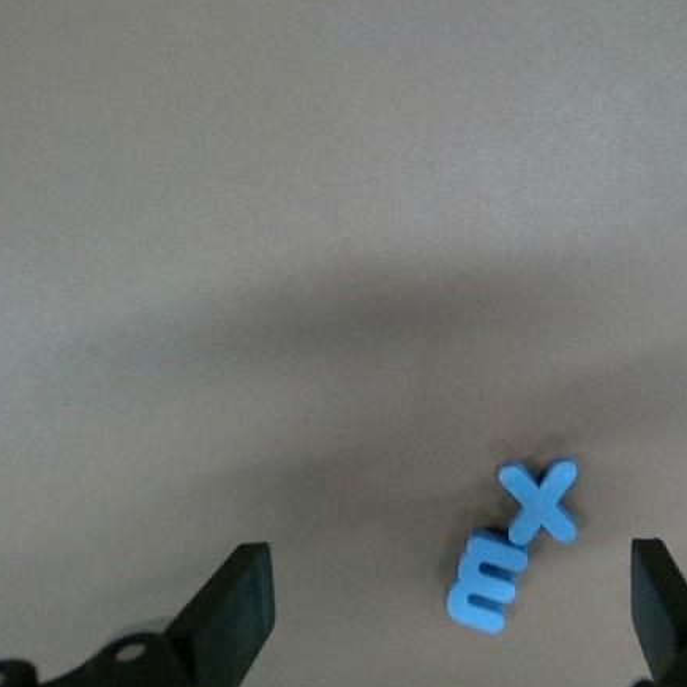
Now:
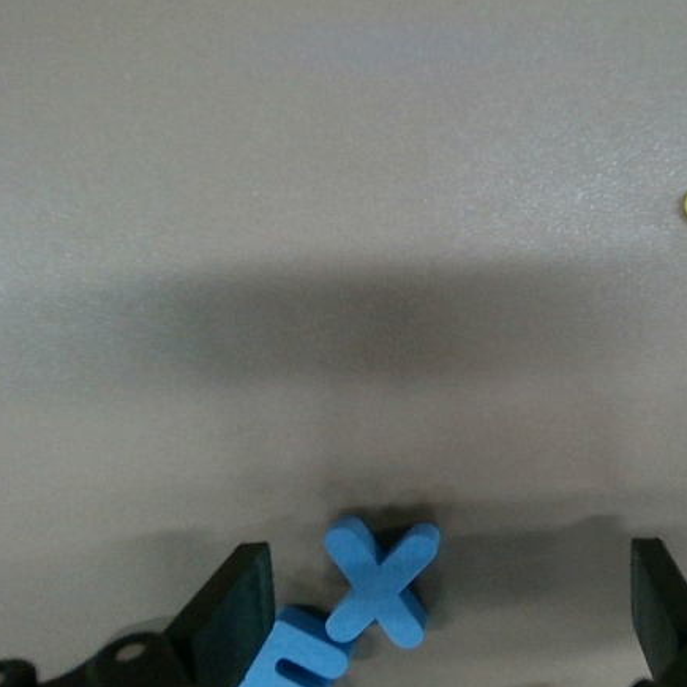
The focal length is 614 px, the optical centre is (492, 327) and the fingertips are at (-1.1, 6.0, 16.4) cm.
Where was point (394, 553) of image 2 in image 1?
[547, 478]
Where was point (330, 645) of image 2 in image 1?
[513, 548]
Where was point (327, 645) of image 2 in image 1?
[511, 548]
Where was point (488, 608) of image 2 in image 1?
[616, 506]
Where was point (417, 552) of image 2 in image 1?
[564, 473]
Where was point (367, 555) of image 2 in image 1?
[530, 483]
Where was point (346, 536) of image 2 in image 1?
[513, 473]
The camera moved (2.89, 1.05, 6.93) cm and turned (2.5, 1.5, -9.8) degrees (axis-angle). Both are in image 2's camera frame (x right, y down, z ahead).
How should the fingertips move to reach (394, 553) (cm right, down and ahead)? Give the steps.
Match in image 1: (547, 478)
Lens distortion: small
With the camera's turn undone = (547, 478) rotated by (-2.5, -1.5, 9.8) degrees = (502, 512)
Parallax in x = 502 - 394 = 108 px
Pixels from centre = 502 - 492 = 10 px
Depth = (focal length * move right - pixels from centre * move ahead) / parallax = (614 * 2.89 - 10 * 6.93) / 108 = (1774.46 - 69.3) / 108 = 1705.16 / 108 = 15.8 cm
Right of the camera = (x - centre x) * depth / focal length = (394 - 492) * 15.8 / 614 = -2.5 cm
Down from the camera = (y - centre y) * depth / focal length = (553 - 327) * 15.8 / 614 = 5.8 cm
Offset = (right, down, depth) - fingertips = (-2.5, 5.8, 15.8) - (-1.1, 6.0, 16.4) = (-1.4, -0.2, -0.6) cm
If I closed now, would that point be between the fingertips? yes
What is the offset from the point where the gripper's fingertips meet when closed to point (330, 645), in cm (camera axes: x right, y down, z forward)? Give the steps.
Match in image 1: (513, 548)
Lens distortion: small
With the camera's turn undone = (513, 548) rotated by (-2.5, -1.5, 9.8) degrees = (456, 578)
Parallax in x = 456 - 330 = 126 px
Pixels from centre = 456 - 492 = -36 px
Depth = (focal length * move right - pixels from centre * move ahead) / parallax = (614 * 2.89 - (-36) * 6.93) / 126 = (1774.46 - (-249.48)) / 126 = 2023.94 / 126 = 16.1 cm
Right of the camera = (x - centre x) * depth / focal length = (330 - 492) * 16.1 / 614 = -4.2 cm
Down from the camera = (y - centre y) * depth / focal length = (645 - 327) * 16.1 / 614 = 8.3 cm
Offset = (right, down, depth) - fingertips = (-4.2, 8.3, 16.1) - (-1.1, 6.0, 16.4) = (-3.1, 2.3, -0.3) cm
If I closed now, would that point be between the fingertips? no
